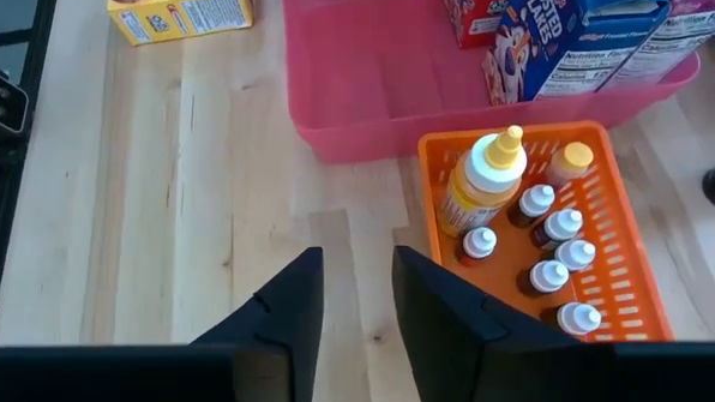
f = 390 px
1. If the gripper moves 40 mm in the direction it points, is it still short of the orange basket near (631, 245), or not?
yes
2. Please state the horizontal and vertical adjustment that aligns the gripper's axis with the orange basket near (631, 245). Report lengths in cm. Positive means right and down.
+15.5, +4.2
